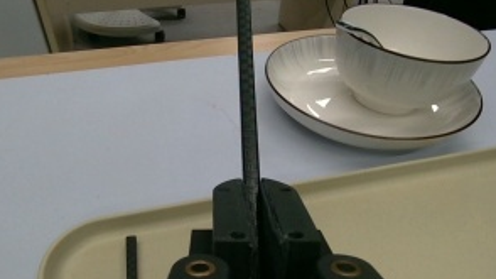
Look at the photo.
<question>If the white bowl located at (402,75) were shoved to the left across the picture, would it head toward the edge or the middle?
a: the middle b: the edge</question>
<answer>a</answer>
<question>If the goal is to get the white bowl located at (402,75) farther from the photo's vertical midline, should I tap its left or right side?
a: right b: left</question>
<answer>b</answer>
<question>Which half of the picture would contain the part of the beige tray located at (456,220), left or right, after a flip that keeps the top and bottom edges where they are?
a: left b: right</question>
<answer>a</answer>
